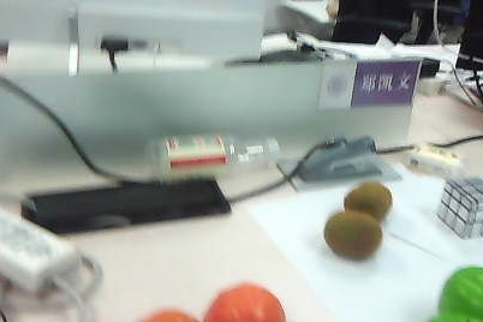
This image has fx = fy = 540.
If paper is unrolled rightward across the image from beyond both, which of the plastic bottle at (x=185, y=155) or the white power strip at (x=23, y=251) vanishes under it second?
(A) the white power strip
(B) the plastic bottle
B
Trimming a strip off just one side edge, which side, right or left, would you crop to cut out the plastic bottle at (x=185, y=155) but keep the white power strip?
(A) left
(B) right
B
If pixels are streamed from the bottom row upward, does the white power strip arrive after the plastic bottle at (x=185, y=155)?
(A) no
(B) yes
A
